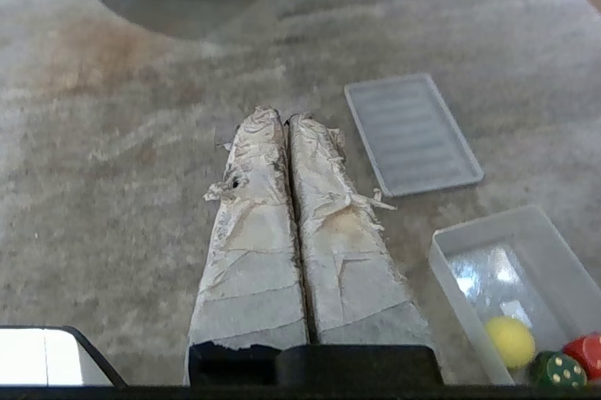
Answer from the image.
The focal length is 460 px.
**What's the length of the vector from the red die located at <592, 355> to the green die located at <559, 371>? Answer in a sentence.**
The distance separating the red die located at <592, 355> and the green die located at <559, 371> is roughly 5cm.

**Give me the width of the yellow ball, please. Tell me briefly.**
The breadth of the yellow ball is about 5cm.

